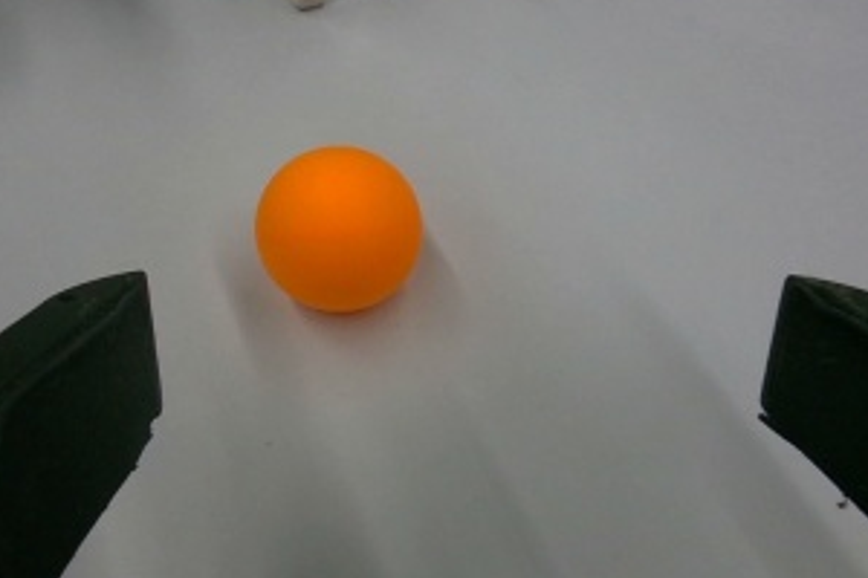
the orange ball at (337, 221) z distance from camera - 13.8 centimeters
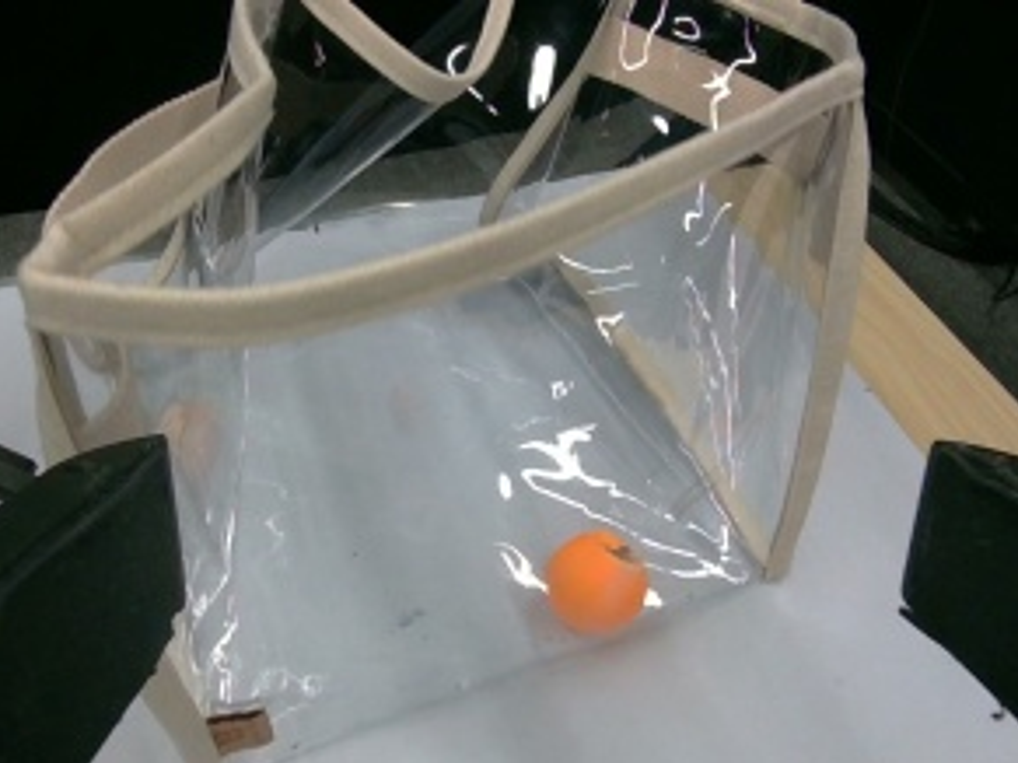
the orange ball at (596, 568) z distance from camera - 29.8 centimeters
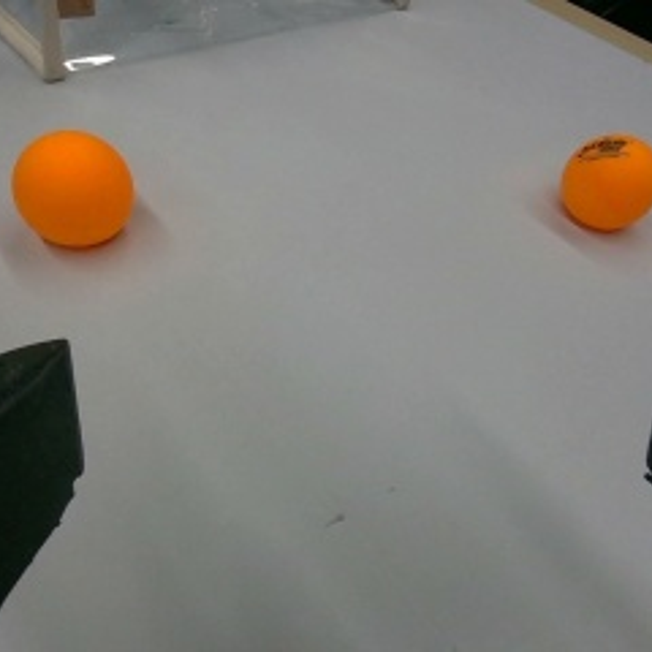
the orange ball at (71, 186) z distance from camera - 19.4 centimeters
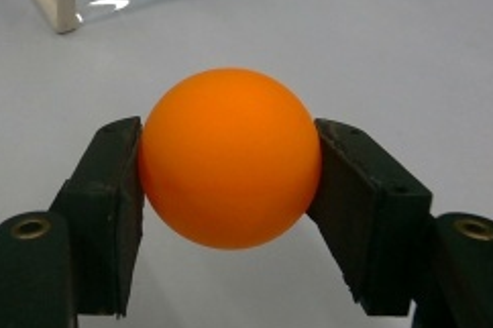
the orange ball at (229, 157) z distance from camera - 7.1 centimeters
